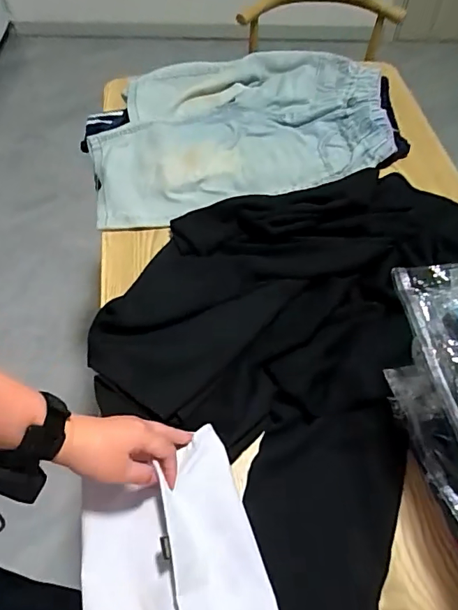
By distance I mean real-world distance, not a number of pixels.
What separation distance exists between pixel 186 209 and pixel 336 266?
0.844 ft

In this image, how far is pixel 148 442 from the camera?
0.467 meters

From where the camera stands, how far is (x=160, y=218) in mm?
753

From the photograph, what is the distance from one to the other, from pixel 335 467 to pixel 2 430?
33.7cm

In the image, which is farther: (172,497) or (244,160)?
(244,160)

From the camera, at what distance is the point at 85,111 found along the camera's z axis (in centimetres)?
212.5

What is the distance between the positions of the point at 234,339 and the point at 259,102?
19.98 inches

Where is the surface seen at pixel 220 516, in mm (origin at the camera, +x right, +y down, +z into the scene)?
(-9, 217, 494)

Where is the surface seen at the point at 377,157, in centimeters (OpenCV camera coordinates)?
(25.2, -25.1, 81.6)

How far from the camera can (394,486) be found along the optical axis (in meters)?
0.510

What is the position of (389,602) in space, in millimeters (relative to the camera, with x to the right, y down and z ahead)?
(153, 285, 460)

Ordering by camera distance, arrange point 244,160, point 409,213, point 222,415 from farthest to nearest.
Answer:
point 244,160 → point 409,213 → point 222,415

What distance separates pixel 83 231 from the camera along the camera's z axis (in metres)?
1.765

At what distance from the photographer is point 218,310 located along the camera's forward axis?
0.635m

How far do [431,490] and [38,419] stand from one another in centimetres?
39.8

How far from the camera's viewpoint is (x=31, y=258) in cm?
170.5

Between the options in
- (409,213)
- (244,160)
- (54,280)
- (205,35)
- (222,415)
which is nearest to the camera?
(222,415)

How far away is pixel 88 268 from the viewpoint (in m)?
1.640

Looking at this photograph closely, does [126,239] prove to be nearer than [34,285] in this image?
Yes

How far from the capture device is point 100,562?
47.6cm

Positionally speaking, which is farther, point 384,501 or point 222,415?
point 222,415

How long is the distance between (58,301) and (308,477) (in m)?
1.289

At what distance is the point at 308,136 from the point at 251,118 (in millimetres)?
115
